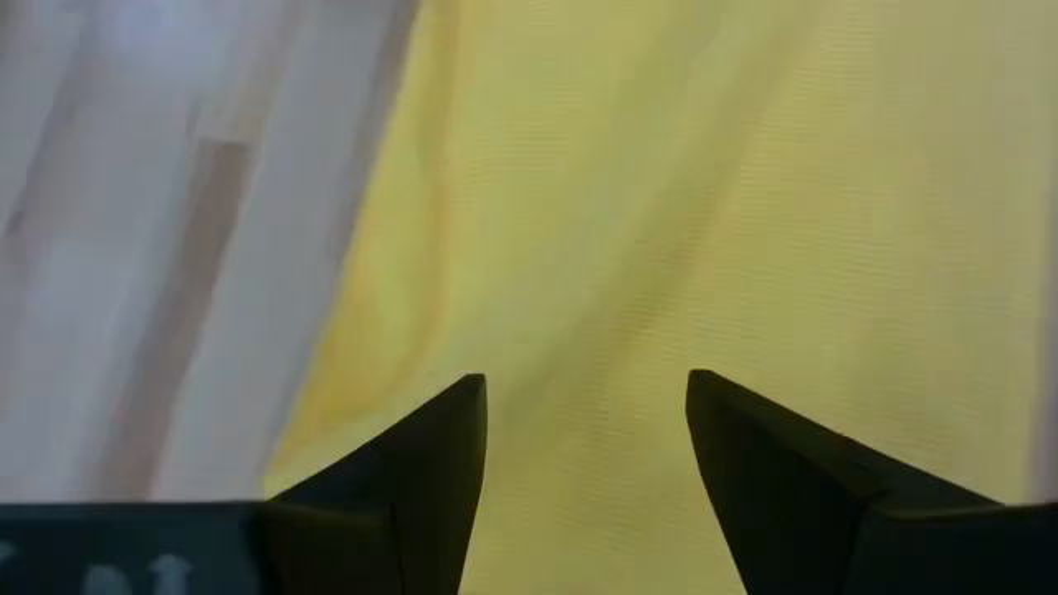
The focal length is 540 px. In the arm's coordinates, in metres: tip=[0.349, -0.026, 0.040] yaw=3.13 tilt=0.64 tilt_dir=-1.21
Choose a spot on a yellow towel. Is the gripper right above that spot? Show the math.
Yellow towel: at (721, 184)
Where the gripper would land: (613, 408)
Gap right in the picture ≈ 0.034 m
Gap up in the picture ≈ 0.064 m
Picture right, in the arm's axes = (cos(yaw), sin(yaw)) = (cos(3.13), sin(3.13)) = (-1.000, 0.012)
Picture up, in the arm's axes = (-sin(yaw), cos(yaw)) = (-0.012, -1.000)
Move = gap right · picture right + gap up · picture up = 0.034 · (-1.000, 0.012) + 0.064 · (-0.012, -1.000) = (-0.035, -0.064) m
New position = tip + move = (0.349, -0.026) + (-0.035, -0.064) = (0.314, -0.090) m
Distance to move = √((-0.035)² + (-0.064)²) = 0.073 m
Lined up (within 0.02 m)? 0.073 ≥ 0.02, so no
